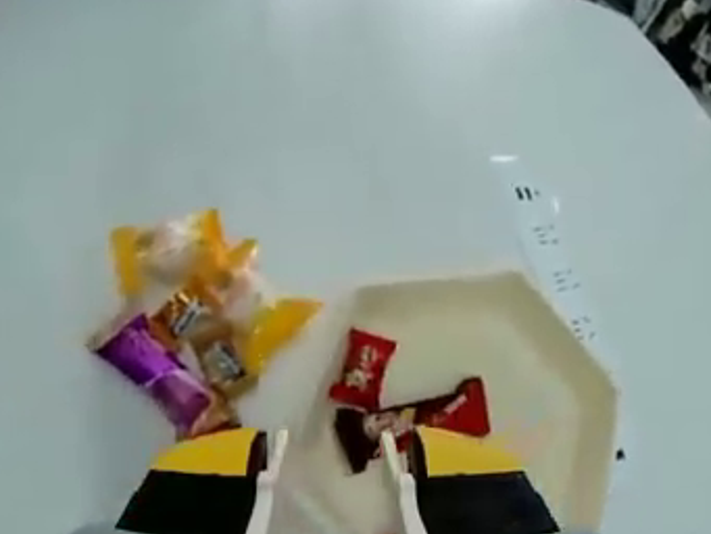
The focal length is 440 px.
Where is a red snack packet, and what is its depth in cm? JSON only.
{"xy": [368, 351], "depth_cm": 24.0}
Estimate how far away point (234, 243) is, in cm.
28.2
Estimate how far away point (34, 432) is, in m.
0.188
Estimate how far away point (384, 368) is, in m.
0.240
